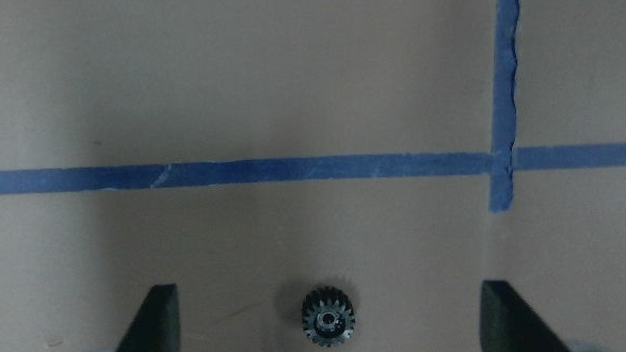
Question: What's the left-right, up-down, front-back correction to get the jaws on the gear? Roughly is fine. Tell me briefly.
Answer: To get to the gear: 0 cm right, 3 cm down and 5 cm forward.

